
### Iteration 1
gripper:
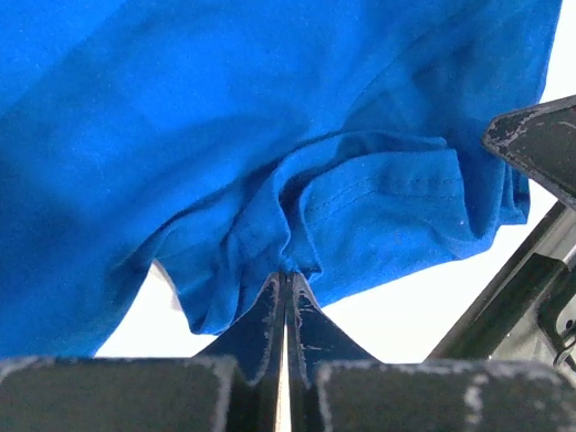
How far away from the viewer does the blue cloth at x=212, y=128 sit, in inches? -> 5.4 in

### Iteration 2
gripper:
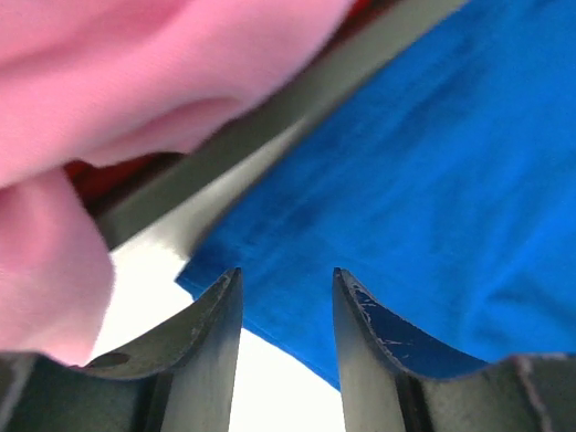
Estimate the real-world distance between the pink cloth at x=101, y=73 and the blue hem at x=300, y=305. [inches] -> 5.1 in
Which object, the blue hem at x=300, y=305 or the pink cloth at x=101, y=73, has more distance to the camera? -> The blue hem

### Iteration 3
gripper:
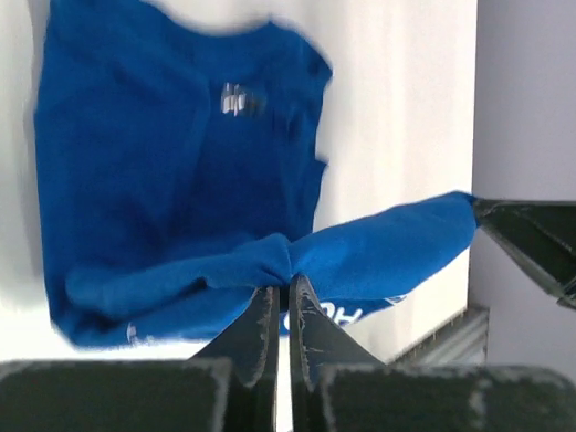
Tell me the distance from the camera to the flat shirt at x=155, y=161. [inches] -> 11.9 in
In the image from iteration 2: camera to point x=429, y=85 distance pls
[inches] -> 6.3 in
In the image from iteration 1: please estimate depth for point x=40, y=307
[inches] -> 4.9 in
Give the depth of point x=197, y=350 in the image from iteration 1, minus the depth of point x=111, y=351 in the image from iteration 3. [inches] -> -5.4 in
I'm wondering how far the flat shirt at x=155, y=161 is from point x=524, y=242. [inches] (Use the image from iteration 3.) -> 10.2 in
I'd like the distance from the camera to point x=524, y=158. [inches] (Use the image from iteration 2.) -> 6.7 in
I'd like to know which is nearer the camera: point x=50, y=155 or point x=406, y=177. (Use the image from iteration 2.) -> Point x=50, y=155
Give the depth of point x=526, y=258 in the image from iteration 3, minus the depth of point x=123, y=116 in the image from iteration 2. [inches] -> 8.5 in
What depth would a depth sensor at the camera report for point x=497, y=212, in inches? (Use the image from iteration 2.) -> 6.9 in
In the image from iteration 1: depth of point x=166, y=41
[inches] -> 5.0 in
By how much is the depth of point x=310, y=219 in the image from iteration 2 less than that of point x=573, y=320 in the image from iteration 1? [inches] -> 3.1 in
